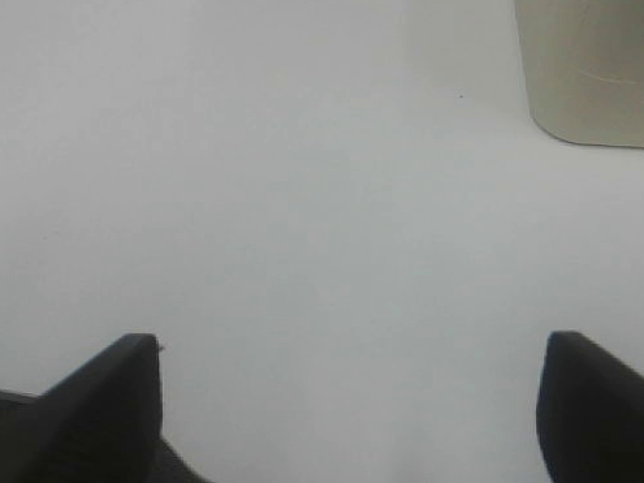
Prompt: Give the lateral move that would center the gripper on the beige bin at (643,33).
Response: Right: 151 millimeters.

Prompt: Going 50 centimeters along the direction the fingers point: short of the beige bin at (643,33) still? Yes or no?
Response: No.

